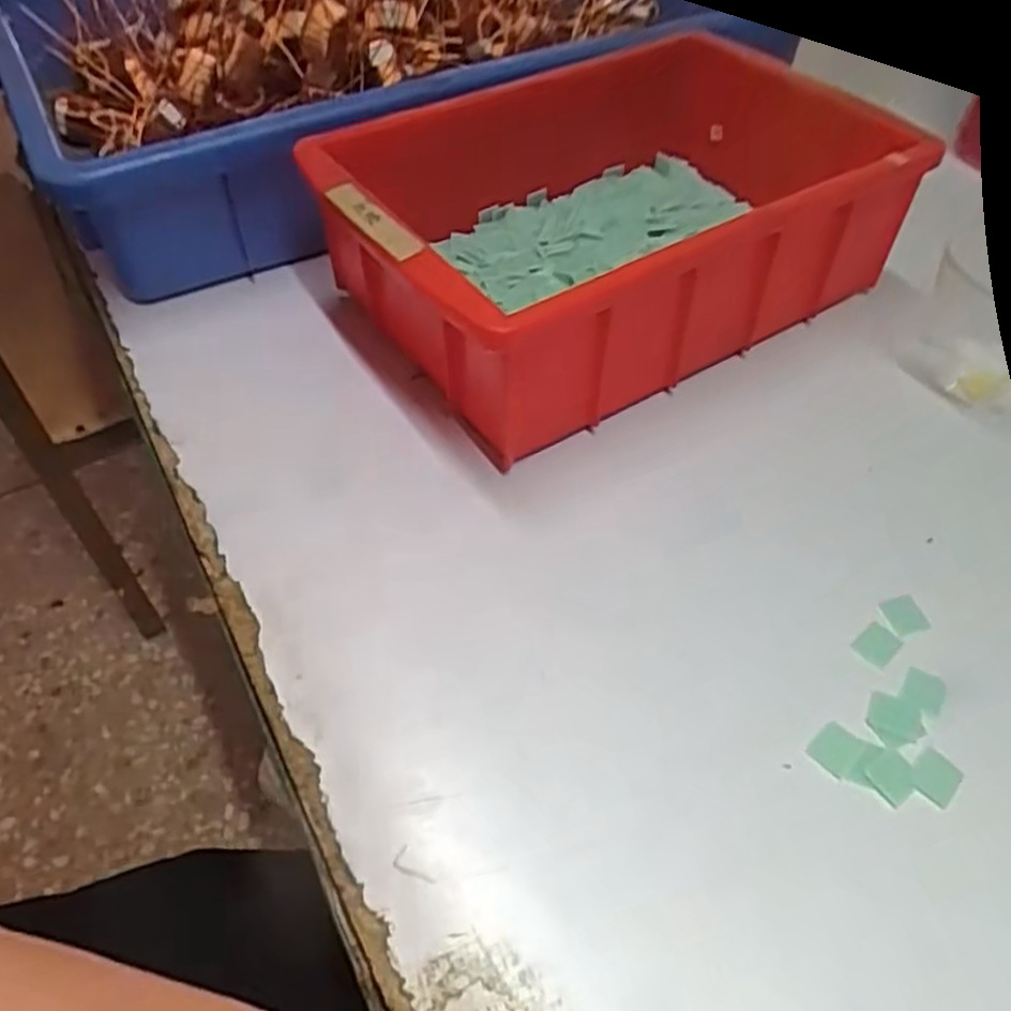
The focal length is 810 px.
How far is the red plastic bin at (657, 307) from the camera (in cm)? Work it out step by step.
Opposite edges: (410, 360), (900, 117)
Physical size ≈ 20.4 cm
Size in the image = √((900 − 410)² + (360 − 117)²) = 547 px
Depth = focal length × physical size ÷ size in the image = 810 × 20.4 ÷ 547 = 30.2 cm
